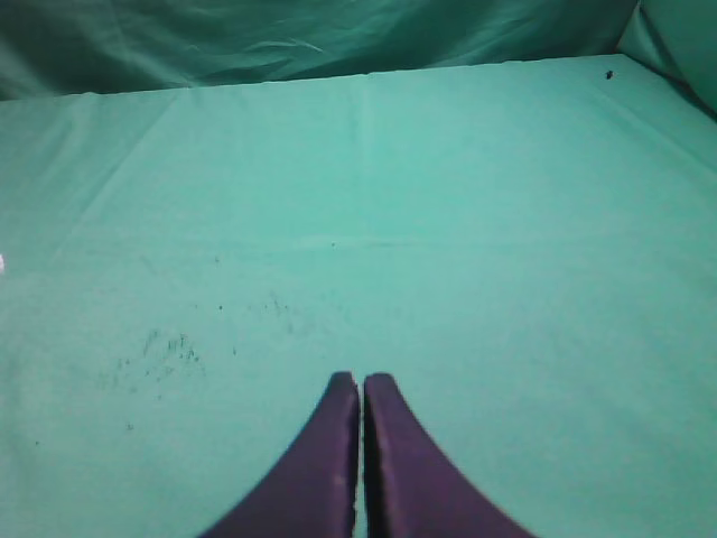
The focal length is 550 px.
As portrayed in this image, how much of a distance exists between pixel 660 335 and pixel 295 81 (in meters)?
0.514

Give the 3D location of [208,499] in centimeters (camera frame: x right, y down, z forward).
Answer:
(-7.0, 11.4, 25.3)

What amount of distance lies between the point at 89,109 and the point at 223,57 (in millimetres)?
176

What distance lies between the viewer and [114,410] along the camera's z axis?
0.300 m

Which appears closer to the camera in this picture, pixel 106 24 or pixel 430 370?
pixel 430 370

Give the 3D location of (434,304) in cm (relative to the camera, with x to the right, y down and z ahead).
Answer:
(4.5, 3.4, 33.9)

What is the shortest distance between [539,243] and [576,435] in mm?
148

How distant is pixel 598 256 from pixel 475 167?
0.142m

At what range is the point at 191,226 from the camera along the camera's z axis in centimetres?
43.9

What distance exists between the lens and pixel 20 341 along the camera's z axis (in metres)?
0.353

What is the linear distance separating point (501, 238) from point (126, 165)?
1.211ft

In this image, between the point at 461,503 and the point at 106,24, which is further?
the point at 106,24

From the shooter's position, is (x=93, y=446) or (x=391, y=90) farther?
(x=391, y=90)

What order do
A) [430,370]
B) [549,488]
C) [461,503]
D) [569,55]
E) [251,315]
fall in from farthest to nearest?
[569,55] → [251,315] → [430,370] → [549,488] → [461,503]

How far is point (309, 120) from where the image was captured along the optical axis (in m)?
0.580

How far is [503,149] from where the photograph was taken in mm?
484

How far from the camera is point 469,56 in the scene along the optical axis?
26.53 inches

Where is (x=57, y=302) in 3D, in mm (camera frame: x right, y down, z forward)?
(-209, 36, 381)

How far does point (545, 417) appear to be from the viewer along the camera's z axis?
269mm

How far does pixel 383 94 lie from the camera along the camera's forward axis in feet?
2.007

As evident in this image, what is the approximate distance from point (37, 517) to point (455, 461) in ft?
0.640

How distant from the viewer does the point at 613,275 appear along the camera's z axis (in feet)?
1.124

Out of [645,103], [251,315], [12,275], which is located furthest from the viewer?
[645,103]
